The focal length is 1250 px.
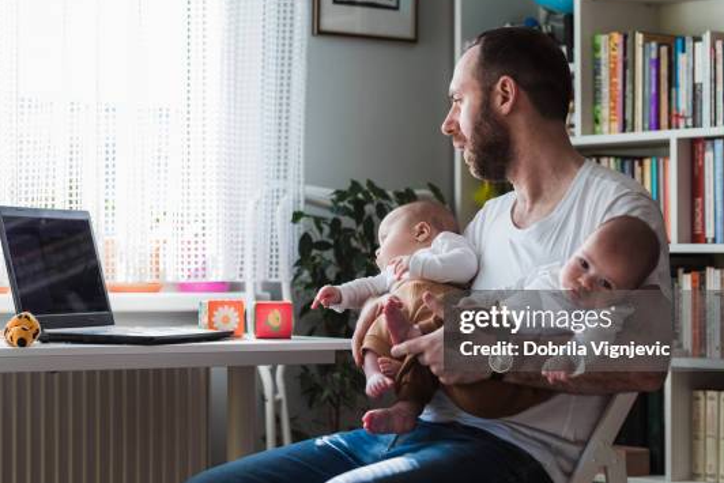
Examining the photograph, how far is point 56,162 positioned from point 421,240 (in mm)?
1313

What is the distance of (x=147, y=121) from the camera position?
3069mm

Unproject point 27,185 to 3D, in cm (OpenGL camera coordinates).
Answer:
(-78, 13, -291)

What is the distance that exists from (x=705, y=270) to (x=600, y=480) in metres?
0.60

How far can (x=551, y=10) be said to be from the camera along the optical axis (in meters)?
3.50

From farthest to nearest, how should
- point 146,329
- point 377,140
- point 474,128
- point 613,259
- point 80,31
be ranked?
point 377,140
point 80,31
point 146,329
point 474,128
point 613,259

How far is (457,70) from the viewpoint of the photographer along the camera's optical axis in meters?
1.72

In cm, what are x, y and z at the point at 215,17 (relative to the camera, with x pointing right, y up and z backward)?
(-37, 57, -319)

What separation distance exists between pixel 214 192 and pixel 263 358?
2.95ft

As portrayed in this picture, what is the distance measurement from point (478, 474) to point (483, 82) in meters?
0.52

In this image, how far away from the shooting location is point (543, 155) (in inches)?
65.3

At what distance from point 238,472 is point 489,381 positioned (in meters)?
0.45

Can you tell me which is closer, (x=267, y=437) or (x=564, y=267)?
(x=564, y=267)

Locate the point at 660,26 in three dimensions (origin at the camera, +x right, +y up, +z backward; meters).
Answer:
(0.83, 0.59, -3.45)

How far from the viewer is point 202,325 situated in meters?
2.64

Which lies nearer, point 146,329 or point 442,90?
point 146,329

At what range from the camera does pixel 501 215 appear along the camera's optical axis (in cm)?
174

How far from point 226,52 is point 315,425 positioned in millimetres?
1045

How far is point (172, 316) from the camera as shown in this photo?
318 centimetres

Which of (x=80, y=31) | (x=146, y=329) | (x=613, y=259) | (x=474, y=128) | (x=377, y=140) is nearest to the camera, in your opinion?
(x=613, y=259)

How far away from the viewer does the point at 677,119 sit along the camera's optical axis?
3.13 metres

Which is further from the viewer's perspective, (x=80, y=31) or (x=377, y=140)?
(x=377, y=140)

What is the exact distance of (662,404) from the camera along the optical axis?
10.4 ft
